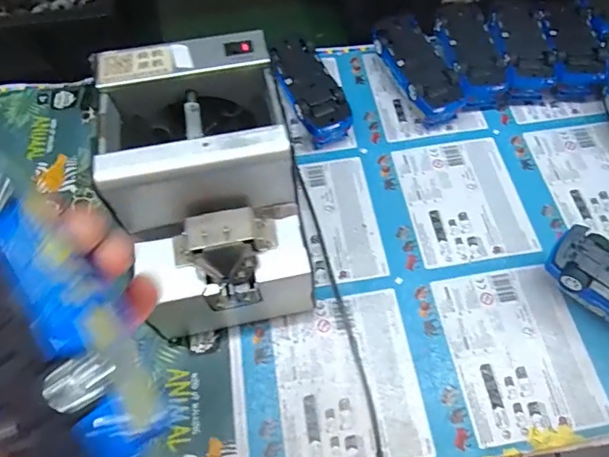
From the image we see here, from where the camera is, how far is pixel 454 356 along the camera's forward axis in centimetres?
36.4

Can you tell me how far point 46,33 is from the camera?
0.474 m

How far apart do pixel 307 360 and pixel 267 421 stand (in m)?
0.055

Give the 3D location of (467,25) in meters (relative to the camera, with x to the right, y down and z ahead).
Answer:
(0.180, -0.225, 0.499)

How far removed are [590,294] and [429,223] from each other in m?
0.142

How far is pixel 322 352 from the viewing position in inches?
14.62

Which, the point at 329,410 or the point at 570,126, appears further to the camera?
the point at 570,126

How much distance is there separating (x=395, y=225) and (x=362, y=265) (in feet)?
0.171

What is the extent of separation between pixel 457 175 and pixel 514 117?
0.341 ft

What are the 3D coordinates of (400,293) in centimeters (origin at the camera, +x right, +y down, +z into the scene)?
(8.3, 5.6, 39.3)

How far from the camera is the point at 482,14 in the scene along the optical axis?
1.651 ft

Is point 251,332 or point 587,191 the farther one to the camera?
point 587,191

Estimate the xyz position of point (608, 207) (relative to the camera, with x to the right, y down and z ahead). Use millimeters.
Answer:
(290, -20, 424)

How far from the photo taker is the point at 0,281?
157 millimetres

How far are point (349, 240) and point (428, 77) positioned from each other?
0.192m

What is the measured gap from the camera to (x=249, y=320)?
1.262ft

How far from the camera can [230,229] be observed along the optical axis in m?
0.311

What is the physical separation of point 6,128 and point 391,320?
442 millimetres

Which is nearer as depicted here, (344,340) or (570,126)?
(344,340)

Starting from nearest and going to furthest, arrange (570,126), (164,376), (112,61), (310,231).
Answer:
(112,61), (164,376), (310,231), (570,126)

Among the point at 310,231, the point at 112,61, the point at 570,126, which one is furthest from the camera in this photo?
the point at 570,126

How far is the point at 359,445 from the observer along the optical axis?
13.29 inches

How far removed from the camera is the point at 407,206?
17.07 inches
